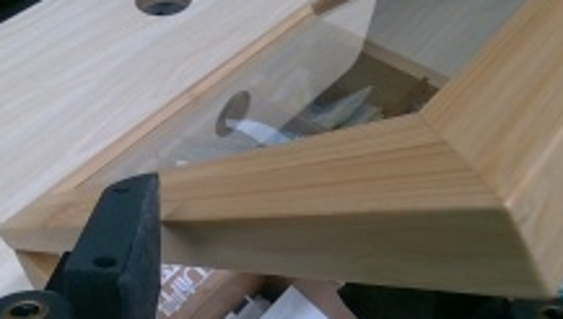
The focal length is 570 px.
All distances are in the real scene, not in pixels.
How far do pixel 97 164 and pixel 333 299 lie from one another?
12.6 cm

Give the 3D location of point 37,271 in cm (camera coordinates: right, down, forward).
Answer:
(-11.1, 5.0, 24.1)

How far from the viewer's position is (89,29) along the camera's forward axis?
46.4 centimetres

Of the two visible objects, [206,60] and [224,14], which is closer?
[206,60]

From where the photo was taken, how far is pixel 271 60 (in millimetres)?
329

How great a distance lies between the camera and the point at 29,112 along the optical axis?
393 millimetres

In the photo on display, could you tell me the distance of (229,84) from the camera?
30.9 cm

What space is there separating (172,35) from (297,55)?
170mm

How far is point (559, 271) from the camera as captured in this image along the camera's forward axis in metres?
0.07

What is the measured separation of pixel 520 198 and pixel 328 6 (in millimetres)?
312

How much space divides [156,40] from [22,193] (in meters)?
0.18

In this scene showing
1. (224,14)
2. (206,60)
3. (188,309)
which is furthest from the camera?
(224,14)

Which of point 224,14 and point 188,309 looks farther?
point 224,14

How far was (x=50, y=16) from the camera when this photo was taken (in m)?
0.47

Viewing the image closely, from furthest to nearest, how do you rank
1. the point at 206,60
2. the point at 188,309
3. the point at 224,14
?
1. the point at 224,14
2. the point at 206,60
3. the point at 188,309

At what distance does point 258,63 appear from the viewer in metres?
0.33

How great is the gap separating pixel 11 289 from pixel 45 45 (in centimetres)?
22.8

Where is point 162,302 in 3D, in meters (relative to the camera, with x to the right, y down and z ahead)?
(-0.051, 0.061, 0.234)

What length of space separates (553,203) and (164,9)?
48.6cm

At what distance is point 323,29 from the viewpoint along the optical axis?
34.5 centimetres

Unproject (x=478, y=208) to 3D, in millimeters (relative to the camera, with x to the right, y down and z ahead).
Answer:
(22, 6, 65)

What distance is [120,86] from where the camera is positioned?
16.47 inches
